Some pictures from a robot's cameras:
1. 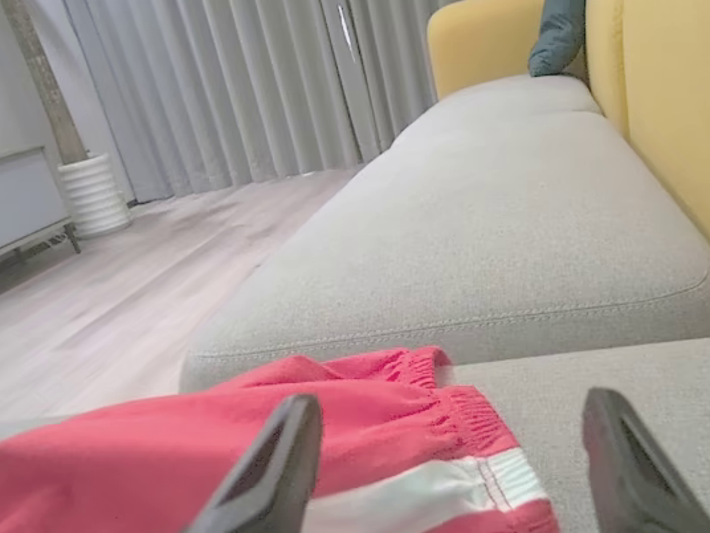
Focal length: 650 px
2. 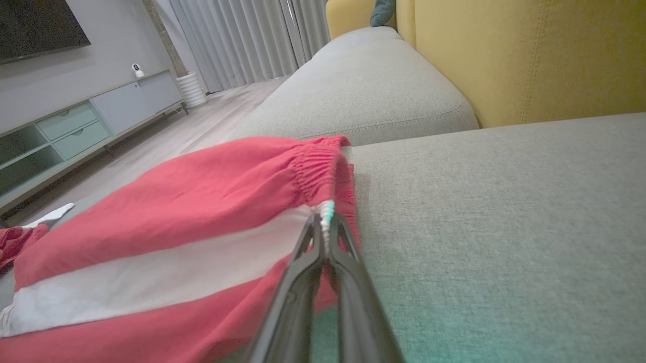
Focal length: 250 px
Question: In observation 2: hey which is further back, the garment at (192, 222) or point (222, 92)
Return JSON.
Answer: {"value": "point (222, 92)"}

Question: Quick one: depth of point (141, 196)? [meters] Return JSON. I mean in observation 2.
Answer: {"value_m": 0.14}

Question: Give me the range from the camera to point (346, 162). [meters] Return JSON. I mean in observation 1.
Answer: {"value_m": 4.00}

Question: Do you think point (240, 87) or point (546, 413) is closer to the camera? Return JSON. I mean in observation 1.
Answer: {"value": "point (546, 413)"}

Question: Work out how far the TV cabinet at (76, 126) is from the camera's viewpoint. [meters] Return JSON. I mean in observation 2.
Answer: {"value_m": 1.77}

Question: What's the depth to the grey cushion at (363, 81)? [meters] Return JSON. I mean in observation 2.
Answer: {"value_m": 0.61}

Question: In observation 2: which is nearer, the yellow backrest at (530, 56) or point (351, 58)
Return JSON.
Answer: {"value": "yellow backrest at (530, 56)"}

